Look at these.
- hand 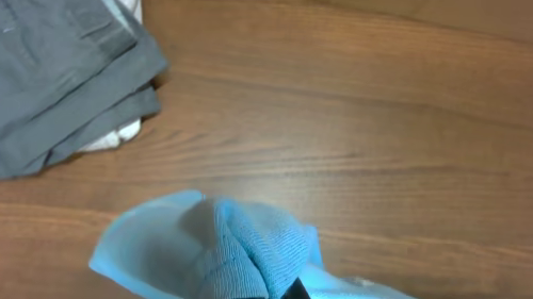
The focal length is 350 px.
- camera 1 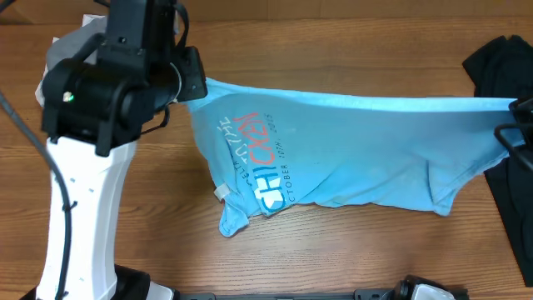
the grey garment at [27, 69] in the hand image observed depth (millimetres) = 410
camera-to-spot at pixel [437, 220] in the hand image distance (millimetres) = 520
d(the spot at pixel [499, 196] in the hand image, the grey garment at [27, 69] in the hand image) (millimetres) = 693
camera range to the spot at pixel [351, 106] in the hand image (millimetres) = 547
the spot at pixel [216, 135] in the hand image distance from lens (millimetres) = 499
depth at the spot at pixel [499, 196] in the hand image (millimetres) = 548
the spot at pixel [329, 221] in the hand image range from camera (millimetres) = 493
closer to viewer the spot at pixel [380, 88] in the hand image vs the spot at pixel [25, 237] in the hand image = spot at pixel [25, 237] in the hand image
